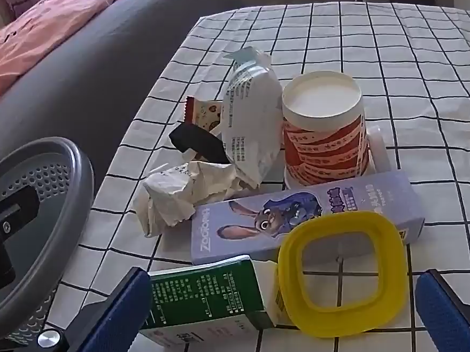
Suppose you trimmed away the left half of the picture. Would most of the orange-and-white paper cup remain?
yes
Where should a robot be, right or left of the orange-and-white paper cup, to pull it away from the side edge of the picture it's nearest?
left
